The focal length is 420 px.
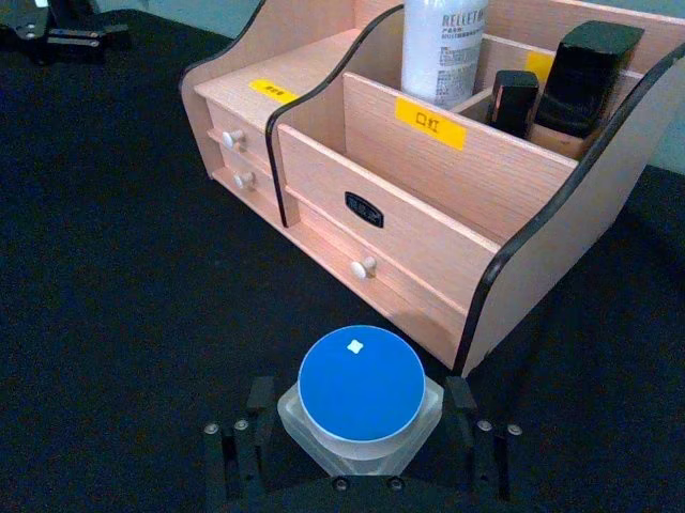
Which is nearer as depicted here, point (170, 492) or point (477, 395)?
point (170, 492)

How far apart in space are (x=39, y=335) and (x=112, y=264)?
0.219 ft

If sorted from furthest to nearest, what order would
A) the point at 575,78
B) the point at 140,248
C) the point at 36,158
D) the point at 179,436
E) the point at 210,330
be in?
1. the point at 36,158
2. the point at 140,248
3. the point at 210,330
4. the point at 179,436
5. the point at 575,78

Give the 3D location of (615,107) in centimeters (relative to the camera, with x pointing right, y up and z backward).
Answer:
(13.9, 7.5, -21.0)

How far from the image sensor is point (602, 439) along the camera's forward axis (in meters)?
0.207

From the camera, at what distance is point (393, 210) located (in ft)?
0.704

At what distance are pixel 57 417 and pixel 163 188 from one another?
8.24 inches

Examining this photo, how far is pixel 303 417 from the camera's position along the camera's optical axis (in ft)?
0.609

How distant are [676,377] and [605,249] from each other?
9.5 centimetres

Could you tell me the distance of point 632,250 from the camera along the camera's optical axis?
28.8 cm

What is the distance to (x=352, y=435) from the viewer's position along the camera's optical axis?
0.523 ft

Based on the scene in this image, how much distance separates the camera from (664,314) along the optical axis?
253 millimetres

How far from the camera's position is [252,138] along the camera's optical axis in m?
0.300

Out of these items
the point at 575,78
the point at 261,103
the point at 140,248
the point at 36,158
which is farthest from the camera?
the point at 36,158

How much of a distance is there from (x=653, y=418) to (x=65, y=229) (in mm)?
421

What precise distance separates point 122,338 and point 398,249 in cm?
18.4

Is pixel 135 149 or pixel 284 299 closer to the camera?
pixel 284 299

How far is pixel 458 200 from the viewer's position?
25.5 centimetres

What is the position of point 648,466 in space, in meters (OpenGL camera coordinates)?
(0.146, -0.100, -0.198)

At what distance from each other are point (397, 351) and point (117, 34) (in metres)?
0.338

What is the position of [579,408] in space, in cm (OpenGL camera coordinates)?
(12.5, -8.0, -21.8)

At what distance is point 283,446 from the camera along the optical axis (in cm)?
21.6

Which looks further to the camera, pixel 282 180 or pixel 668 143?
pixel 668 143
